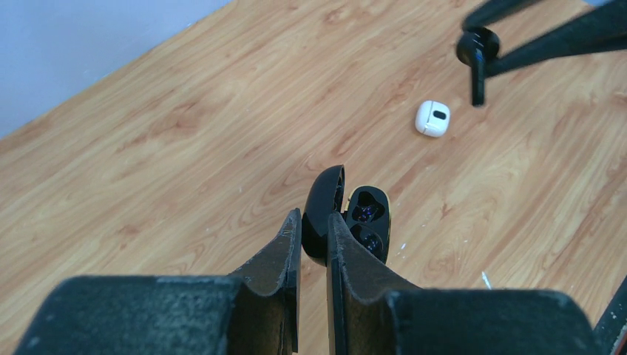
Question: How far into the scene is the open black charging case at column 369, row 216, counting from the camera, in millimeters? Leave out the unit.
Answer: 157

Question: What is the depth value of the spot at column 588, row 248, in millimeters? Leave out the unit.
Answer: 396

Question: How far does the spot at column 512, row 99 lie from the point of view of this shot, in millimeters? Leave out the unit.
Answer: 486

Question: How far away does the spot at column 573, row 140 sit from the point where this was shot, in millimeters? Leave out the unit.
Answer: 458

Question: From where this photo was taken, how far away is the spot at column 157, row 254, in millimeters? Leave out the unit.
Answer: 387

